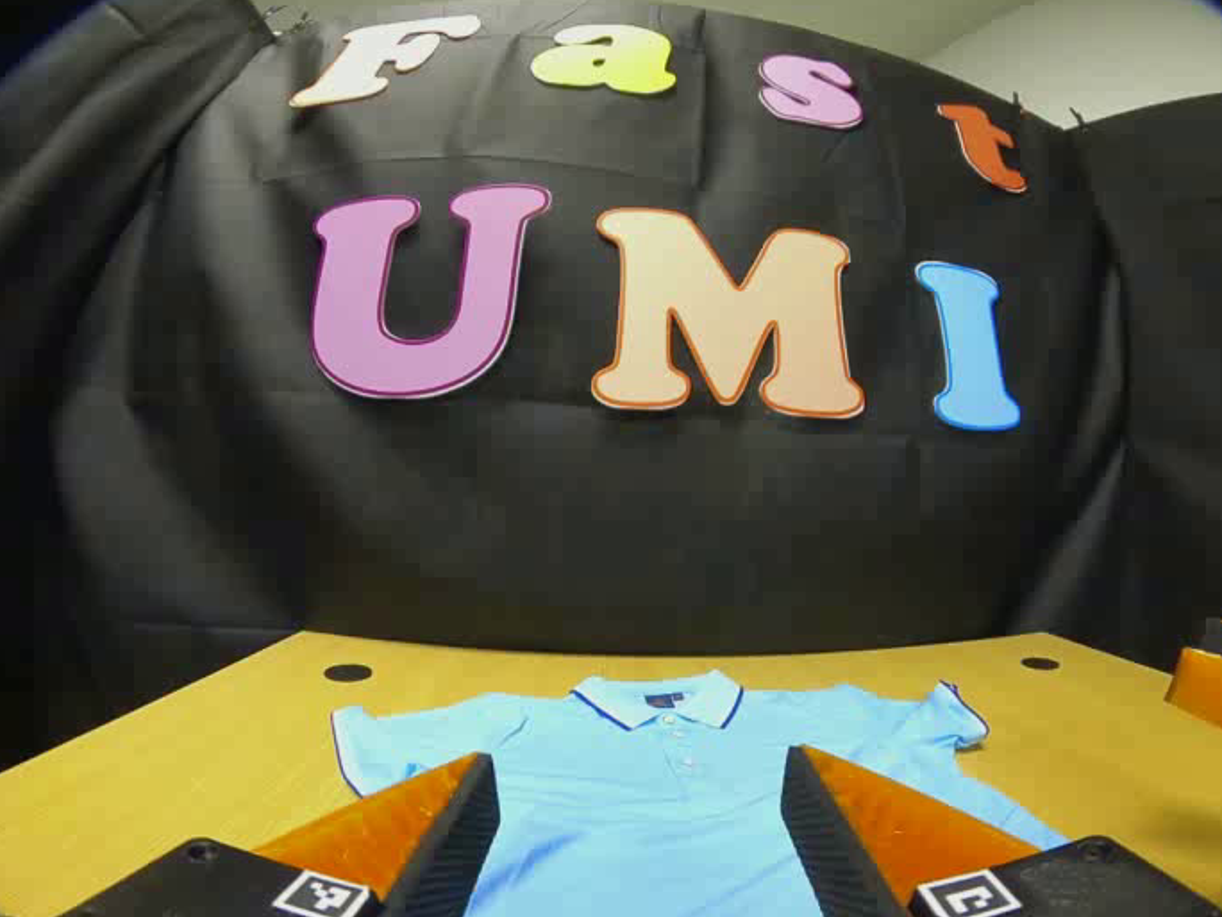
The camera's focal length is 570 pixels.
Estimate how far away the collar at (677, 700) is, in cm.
51.6
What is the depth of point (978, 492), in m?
0.684
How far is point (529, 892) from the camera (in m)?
0.214
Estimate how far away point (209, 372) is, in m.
0.597
